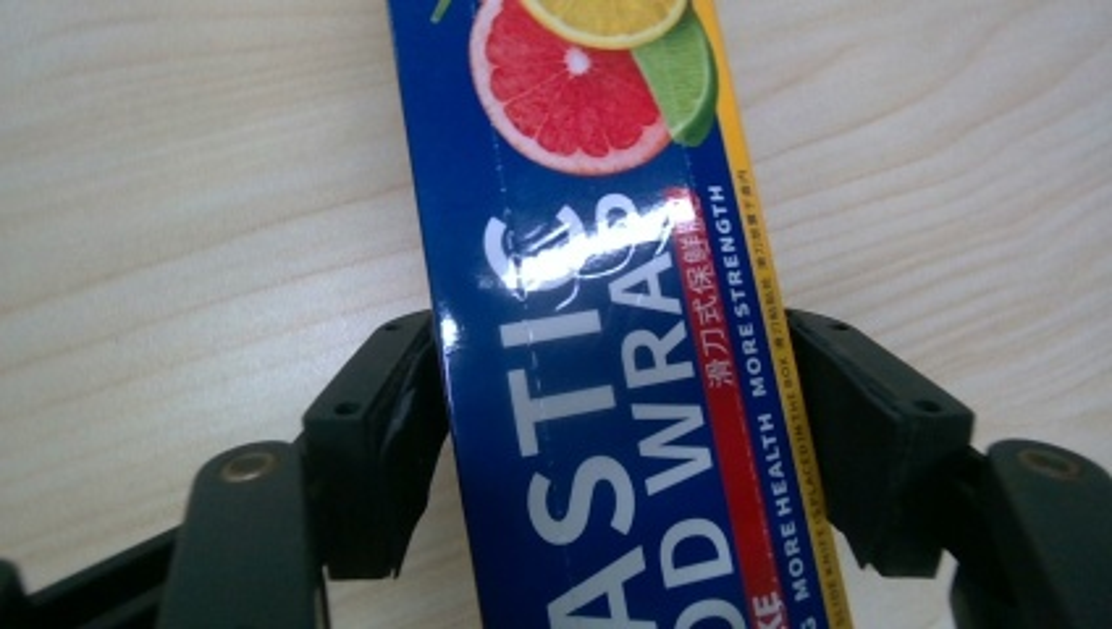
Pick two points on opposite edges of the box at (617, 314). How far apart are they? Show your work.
Real span ≈ 4.3 cm
Endpoints: (438, 344), (777, 288)
Span in the image = sqrt((777 - 438)^2 + (344 - 288)^2) = 344 px
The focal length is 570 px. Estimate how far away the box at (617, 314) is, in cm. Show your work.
Distance from the camera = focal length * real span / span in the image = 570 * 4.3 / 344 = 7.1 cm
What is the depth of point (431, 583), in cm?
11.9
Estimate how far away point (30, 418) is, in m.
0.110
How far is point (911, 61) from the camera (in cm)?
15.8
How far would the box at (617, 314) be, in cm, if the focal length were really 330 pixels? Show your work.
Distance from the camera = focal length * real span / span in the image = 330 * 4.3 / 344 = 4.1 cm
